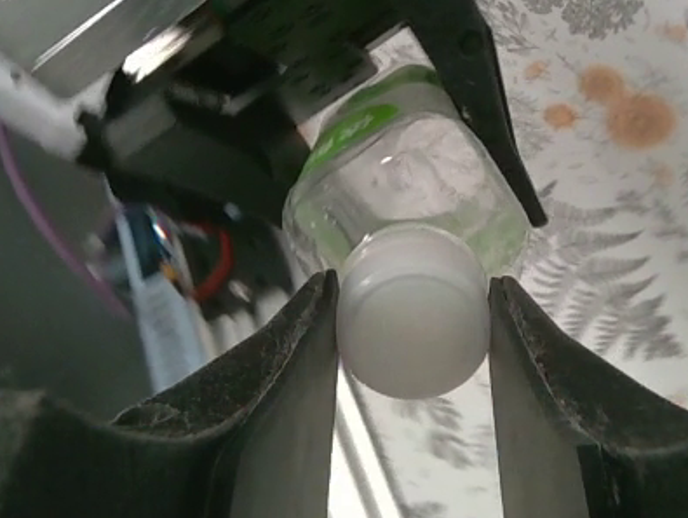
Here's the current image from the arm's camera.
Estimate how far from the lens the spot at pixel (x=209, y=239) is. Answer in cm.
The spot at pixel (x=209, y=239) sits about 52.5 cm away.

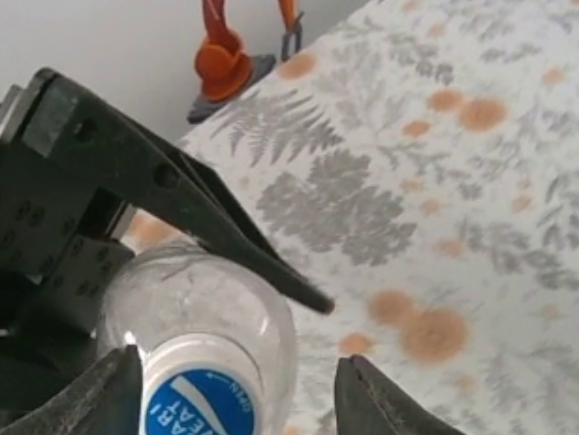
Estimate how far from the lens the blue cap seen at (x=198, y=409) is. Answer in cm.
The blue cap seen at (x=198, y=409) sits about 15.8 cm away.

